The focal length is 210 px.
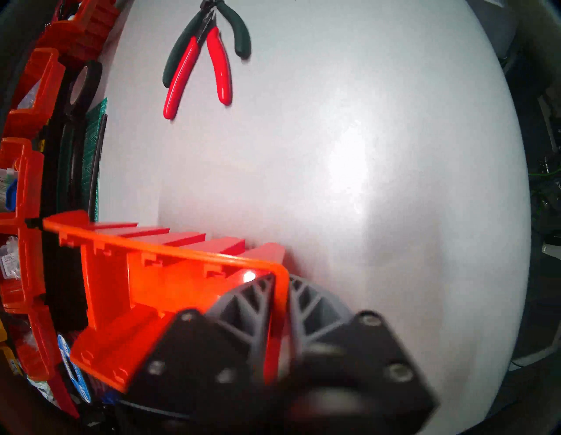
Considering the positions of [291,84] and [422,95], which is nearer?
[422,95]

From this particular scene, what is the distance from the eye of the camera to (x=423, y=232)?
0.124m

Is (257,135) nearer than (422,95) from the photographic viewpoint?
No

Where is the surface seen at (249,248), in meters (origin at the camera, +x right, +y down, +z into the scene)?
(-0.024, 0.025, 0.172)

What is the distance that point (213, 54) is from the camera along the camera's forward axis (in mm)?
178

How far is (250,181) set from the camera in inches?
6.77

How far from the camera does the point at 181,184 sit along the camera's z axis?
20.3cm

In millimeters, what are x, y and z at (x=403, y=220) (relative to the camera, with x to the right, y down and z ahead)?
(78, 1, 129)

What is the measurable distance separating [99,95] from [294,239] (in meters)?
0.413

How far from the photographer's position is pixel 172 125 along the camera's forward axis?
0.690 ft

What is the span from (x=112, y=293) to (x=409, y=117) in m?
0.288

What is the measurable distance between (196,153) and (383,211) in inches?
6.61

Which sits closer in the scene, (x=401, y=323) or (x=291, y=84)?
(x=401, y=323)

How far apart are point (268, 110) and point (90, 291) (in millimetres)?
221

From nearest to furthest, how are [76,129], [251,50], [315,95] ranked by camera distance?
[315,95] < [251,50] < [76,129]

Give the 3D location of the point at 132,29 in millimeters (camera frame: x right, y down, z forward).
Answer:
(-249, -320, 270)

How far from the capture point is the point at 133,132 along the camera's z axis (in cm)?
24.1

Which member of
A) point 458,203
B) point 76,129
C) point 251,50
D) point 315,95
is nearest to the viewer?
point 458,203

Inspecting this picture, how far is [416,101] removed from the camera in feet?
0.406

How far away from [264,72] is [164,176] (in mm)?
142

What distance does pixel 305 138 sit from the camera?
0.154 m

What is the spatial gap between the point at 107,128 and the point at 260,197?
28.6 cm

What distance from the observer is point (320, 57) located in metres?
0.148
